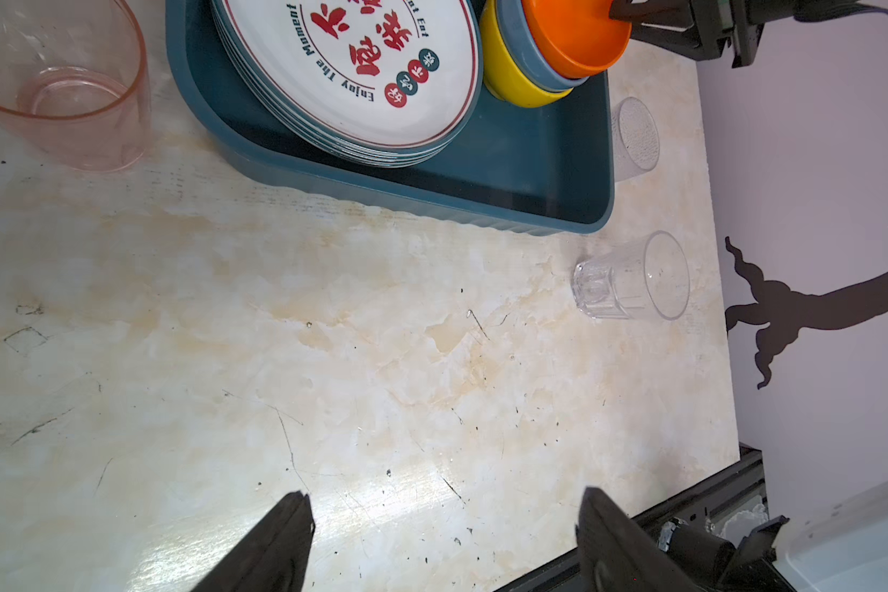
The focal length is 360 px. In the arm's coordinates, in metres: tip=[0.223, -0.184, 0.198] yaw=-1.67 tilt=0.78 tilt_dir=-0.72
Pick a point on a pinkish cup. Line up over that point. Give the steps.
Pinkish cup: pixel (48, 84)
Going straight down, the gripper lands at: (303, 421)
Offset right in the image ≈ -0.148 m
Offset up in the image ≈ 0.184 m
Image right, in the arm's axes = (cos(yaw), sin(yaw)) = (cos(-1.67), sin(-1.67)) = (-0.099, -0.995)
Image up, in the arm's axes = (-sin(yaw), cos(yaw)) = (0.995, -0.099)
Move = offset right · image right + offset up · image up = -0.148 · (-0.099, -0.995) + 0.184 · (0.995, -0.099) = (0.198, 0.129) m
New position = tip + move = (0.223, -0.184) + (0.198, 0.129) = (0.421, -0.055) m
Distance to move = √(0.198² + 0.129²) = 0.236 m
Already lined up (within 0.02 m)? 0.236 ≥ 0.02, so no
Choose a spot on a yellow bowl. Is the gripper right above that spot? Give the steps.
Yellow bowl: pixel (511, 84)
Going straight down, the gripper lands at: (303, 421)
Offset right in the image ≈ 0.156 m
Offset up in the image ≈ 0.271 m
Image right, in the arm's axes = (cos(yaw), sin(yaw)) = (cos(-1.67), sin(-1.67)) = (-0.099, -0.995)
Image up, in the arm's axes = (-sin(yaw), cos(yaw)) = (0.995, -0.099)
Move = offset right · image right + offset up · image up = 0.156 · (-0.099, -0.995) + 0.271 · (0.995, -0.099) = (0.254, -0.182) m
New position = tip + move = (0.223, -0.184) + (0.254, -0.182) = (0.477, -0.366) m
Distance to move = √(0.254² + (-0.182)²) = 0.312 m
Lined up (within 0.02 m)? 0.312 ≥ 0.02, so no
